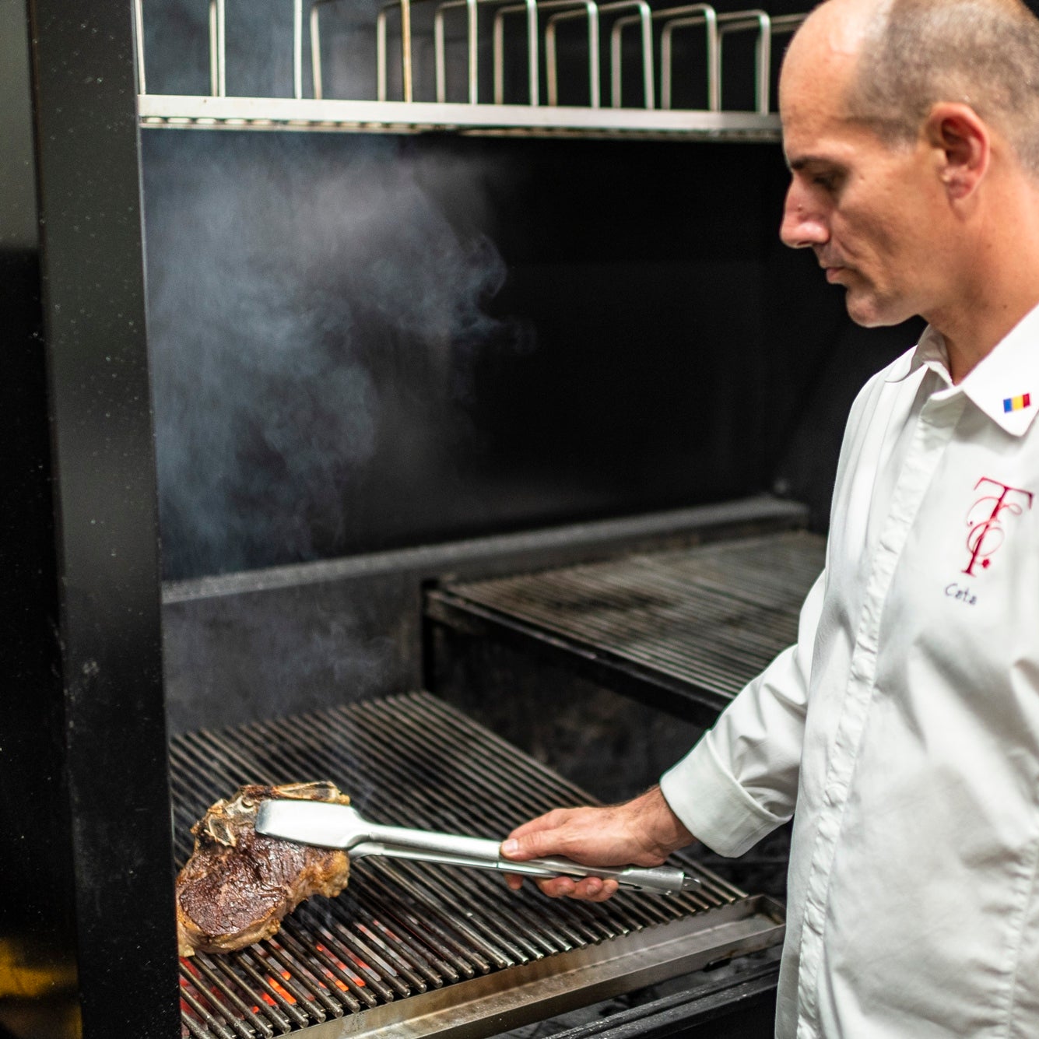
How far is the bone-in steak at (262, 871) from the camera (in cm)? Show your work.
Endpoints: (246, 785), (246, 946)
True size ≈ 18.5 cm
Size in the image = 946 - 785 = 161 px
Focal length ≈ 1420 px
Distance = focal length * true size / size in the image = 1420 * 18.5 / 161 = 163.2 cm
